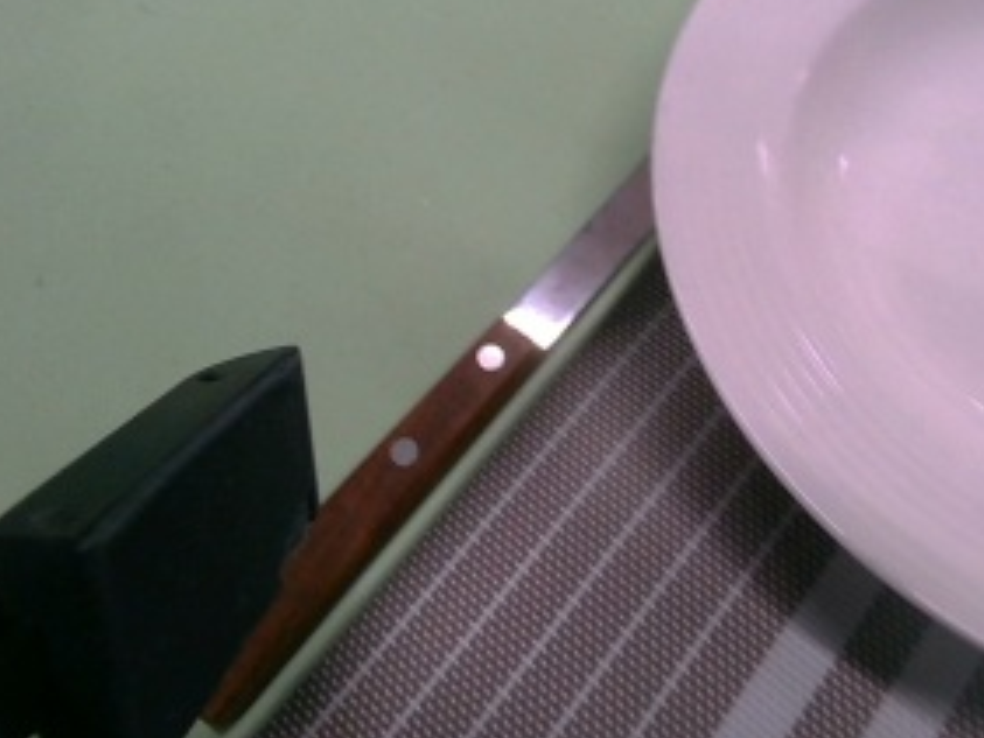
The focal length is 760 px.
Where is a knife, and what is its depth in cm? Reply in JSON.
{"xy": [362, 515], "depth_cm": 15.9}
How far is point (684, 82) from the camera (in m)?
0.171
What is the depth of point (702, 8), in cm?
17.9
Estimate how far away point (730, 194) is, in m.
0.162
